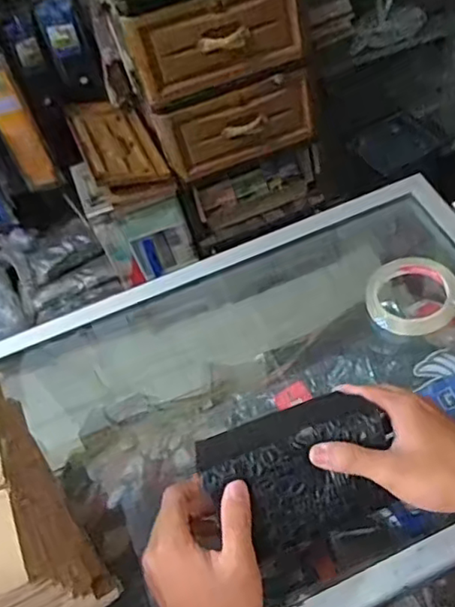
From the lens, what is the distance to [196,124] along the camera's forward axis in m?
1.688

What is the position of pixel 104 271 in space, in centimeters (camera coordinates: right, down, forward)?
(-36.4, -6.9, 203.2)

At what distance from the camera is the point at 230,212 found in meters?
1.965

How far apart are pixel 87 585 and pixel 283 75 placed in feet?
4.877

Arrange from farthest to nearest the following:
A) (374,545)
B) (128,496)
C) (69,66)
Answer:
(69,66), (128,496), (374,545)

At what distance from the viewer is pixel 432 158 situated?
1.879m

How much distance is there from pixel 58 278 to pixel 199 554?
1689 millimetres

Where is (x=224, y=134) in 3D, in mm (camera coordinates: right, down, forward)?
(13, -417, 1721)

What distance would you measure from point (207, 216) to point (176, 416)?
1210 millimetres

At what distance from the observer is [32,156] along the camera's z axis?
75.89 inches

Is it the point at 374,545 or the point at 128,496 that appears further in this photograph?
the point at 128,496

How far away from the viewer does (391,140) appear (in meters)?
1.898

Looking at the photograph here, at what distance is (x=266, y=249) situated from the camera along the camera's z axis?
84.0 cm

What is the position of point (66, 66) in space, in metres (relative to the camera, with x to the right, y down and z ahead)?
(-0.408, -0.605, 1.910)

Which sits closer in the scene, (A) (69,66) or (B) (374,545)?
(B) (374,545)

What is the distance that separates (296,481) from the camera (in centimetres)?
42.6

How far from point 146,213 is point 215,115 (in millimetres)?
323

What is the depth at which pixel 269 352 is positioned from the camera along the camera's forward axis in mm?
777

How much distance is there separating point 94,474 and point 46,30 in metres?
1.435

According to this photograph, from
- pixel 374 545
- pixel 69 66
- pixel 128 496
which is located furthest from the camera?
pixel 69 66

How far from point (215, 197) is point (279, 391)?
1.320 metres

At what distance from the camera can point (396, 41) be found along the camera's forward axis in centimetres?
184.2
